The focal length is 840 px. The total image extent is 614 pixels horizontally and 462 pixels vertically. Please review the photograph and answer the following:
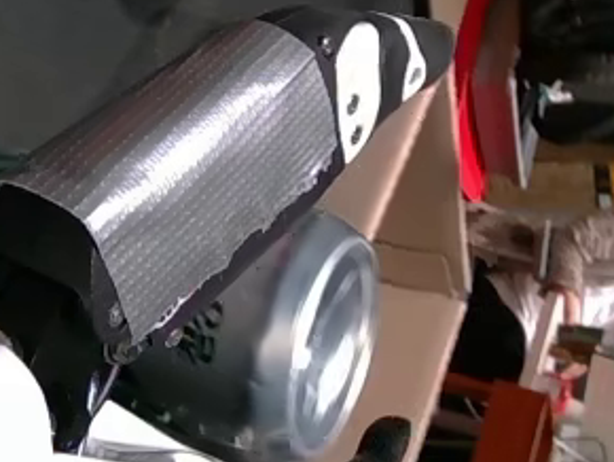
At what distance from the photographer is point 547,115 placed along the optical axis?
7.118 ft

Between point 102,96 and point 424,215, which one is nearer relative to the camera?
point 102,96

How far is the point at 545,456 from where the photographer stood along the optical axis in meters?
1.512

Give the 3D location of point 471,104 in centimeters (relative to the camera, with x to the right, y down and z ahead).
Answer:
(35.9, -28.0, 188.1)

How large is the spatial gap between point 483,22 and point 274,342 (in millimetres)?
1832

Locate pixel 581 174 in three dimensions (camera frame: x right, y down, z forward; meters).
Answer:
(1.130, -0.236, 3.576)

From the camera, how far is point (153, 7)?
1.014ft

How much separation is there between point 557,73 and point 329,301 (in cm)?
184.6

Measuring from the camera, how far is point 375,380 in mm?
462

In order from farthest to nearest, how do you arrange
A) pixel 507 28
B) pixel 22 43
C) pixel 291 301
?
pixel 507 28
pixel 22 43
pixel 291 301

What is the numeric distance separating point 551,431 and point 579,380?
45.3 cm

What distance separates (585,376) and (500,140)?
0.555 meters

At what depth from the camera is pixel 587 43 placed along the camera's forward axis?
70.98 inches

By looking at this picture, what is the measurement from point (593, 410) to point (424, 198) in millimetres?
1643

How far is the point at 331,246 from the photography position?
0.514ft

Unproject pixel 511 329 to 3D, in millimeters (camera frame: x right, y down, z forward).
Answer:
(514, 249, 2188)

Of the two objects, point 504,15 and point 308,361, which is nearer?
point 308,361

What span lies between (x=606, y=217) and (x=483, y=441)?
1145 mm

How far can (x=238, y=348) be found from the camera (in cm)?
14.9

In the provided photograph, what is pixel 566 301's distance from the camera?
2129 millimetres

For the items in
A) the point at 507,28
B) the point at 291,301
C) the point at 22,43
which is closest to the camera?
the point at 291,301

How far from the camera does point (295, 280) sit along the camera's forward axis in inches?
5.92

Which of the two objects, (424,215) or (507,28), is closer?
(424,215)
